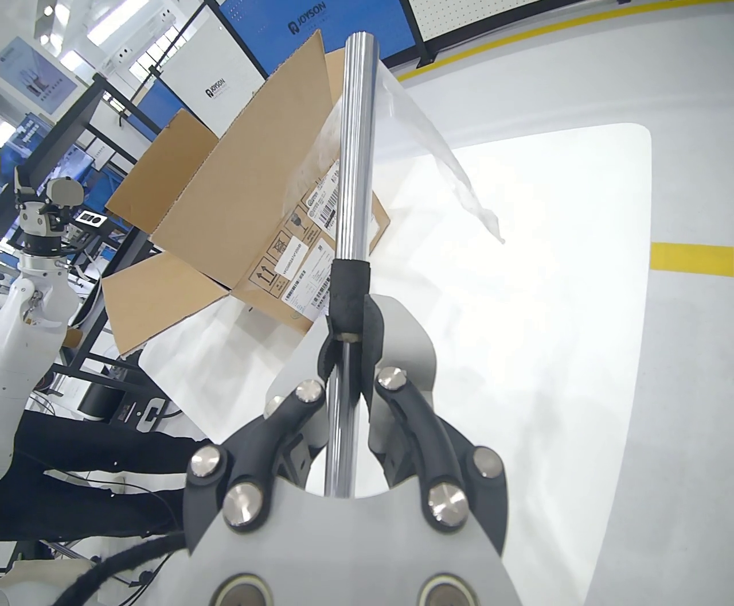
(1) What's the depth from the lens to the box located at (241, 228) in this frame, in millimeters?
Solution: 301 mm.
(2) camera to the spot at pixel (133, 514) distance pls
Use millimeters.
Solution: 764 mm.
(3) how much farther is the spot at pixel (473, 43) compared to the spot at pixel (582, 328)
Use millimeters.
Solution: 1520 mm.
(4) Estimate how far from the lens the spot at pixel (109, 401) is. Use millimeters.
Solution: 1335 mm.
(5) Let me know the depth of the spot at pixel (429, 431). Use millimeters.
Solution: 68 mm.
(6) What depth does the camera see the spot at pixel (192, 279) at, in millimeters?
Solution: 352 mm.
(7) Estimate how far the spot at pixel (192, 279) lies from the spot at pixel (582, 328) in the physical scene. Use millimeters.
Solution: 445 mm.
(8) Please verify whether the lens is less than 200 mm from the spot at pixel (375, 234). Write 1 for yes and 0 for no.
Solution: 0
